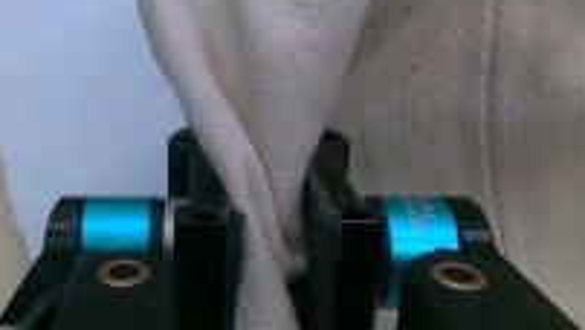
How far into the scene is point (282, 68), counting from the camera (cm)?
About 9.5 cm from the camera.
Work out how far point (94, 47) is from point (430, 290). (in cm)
roughly 18.2 cm
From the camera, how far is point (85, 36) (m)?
Looks like 0.225 m.
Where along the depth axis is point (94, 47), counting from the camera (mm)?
About 223 mm.
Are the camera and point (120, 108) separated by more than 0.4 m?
no
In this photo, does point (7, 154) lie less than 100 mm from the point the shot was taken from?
no
